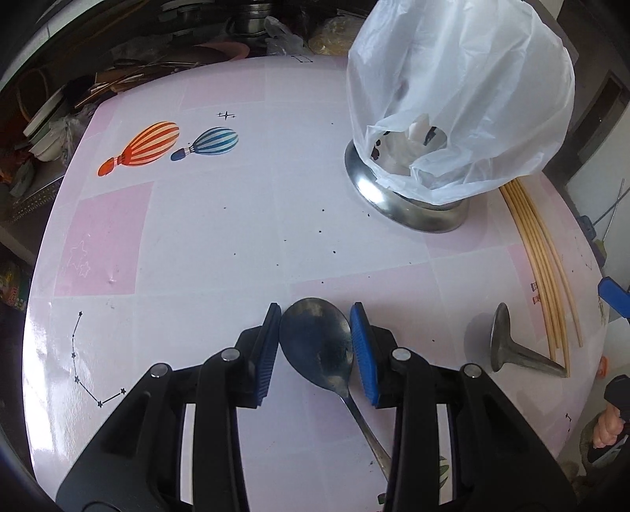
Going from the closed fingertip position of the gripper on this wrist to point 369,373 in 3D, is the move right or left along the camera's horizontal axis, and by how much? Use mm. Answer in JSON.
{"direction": "right", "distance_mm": 19}

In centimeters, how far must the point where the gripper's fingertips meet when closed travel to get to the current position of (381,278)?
4.8

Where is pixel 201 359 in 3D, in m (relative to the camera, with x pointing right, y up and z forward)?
(-0.063, -0.059, 0.112)

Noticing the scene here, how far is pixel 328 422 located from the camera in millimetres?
105

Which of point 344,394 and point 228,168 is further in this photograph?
point 228,168

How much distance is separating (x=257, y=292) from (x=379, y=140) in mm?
117

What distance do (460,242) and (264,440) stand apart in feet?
0.633

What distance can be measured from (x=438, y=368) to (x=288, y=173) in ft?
0.523

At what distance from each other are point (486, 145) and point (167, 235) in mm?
191

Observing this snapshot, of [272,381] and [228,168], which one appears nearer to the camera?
[272,381]

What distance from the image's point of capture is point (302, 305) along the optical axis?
4.69 inches

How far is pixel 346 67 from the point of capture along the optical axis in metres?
0.282

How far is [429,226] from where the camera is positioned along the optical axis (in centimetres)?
16.7

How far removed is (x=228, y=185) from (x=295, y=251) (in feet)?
0.238

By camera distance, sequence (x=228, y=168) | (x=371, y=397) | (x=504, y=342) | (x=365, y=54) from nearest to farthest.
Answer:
(x=371, y=397), (x=365, y=54), (x=504, y=342), (x=228, y=168)

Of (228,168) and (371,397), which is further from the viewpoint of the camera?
(228,168)

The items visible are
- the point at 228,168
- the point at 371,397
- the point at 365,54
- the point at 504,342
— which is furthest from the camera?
the point at 228,168

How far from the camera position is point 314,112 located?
0.217m

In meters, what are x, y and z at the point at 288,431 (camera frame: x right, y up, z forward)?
(-0.015, -0.095, 0.100)

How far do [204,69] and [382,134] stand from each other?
293 mm

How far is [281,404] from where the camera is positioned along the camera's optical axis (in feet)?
0.352

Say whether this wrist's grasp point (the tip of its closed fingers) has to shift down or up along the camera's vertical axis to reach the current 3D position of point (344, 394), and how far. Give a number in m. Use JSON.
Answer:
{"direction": "down", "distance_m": 0.038}

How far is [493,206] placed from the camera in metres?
0.198

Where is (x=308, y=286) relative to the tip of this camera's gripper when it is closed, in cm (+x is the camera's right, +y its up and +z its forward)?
(-0.5, 1.4, 0.9)

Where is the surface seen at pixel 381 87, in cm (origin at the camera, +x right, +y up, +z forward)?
(3.6, 8.9, 10.7)

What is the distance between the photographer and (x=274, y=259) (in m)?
0.145

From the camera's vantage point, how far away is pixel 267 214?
15.8 cm
